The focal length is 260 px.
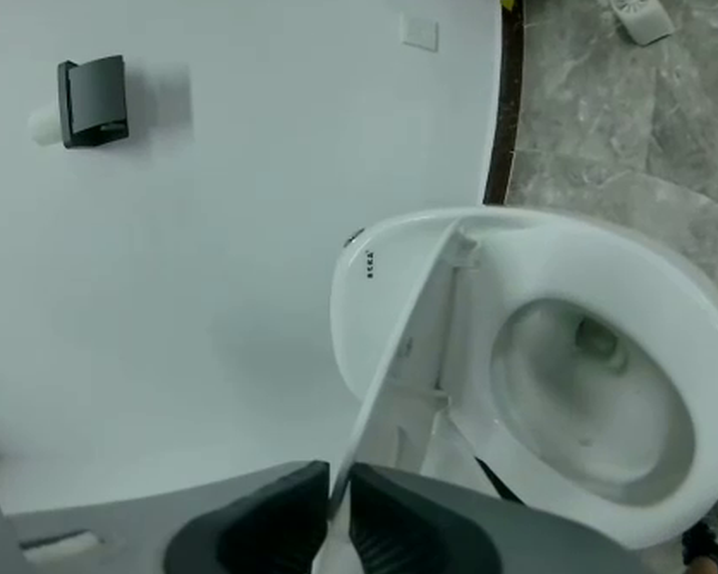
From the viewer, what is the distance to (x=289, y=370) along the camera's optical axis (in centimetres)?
80.8

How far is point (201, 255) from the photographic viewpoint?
584mm

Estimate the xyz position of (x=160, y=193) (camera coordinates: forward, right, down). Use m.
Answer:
(0.496, -0.443, -0.232)

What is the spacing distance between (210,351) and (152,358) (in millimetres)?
194

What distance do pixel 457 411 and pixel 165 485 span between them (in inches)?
40.24

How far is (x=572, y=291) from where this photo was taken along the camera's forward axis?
0.24 meters

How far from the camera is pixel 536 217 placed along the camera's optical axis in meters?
0.29

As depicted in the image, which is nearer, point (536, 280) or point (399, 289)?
point (536, 280)

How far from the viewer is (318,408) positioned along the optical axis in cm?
92.6

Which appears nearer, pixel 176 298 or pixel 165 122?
pixel 165 122

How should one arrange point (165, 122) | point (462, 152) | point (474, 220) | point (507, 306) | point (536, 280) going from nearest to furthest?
point (536, 280), point (507, 306), point (474, 220), point (165, 122), point (462, 152)

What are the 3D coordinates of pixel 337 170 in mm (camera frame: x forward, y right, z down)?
(616, -49, -281)

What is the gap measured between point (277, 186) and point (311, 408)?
777 mm

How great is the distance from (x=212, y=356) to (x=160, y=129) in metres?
0.62

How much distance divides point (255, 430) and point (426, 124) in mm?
1173

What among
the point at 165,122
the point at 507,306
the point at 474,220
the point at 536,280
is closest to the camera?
the point at 536,280

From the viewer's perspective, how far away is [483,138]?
692mm

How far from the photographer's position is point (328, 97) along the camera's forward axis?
1.773 feet

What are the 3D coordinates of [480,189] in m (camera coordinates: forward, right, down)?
(0.759, 0.367, -0.303)

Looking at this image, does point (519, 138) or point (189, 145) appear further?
point (519, 138)

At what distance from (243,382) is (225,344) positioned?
164 mm

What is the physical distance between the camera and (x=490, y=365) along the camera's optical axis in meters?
0.34

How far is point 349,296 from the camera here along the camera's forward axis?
0.46m
